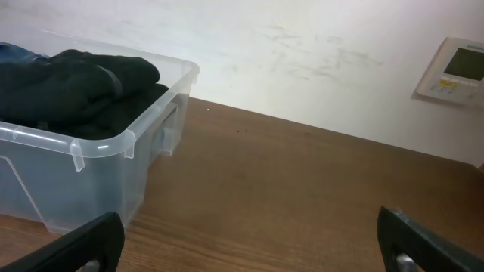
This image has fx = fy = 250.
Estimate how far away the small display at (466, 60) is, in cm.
49.1
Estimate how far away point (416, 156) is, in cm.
60.2
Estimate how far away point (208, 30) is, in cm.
56.0
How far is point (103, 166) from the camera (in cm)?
20.5
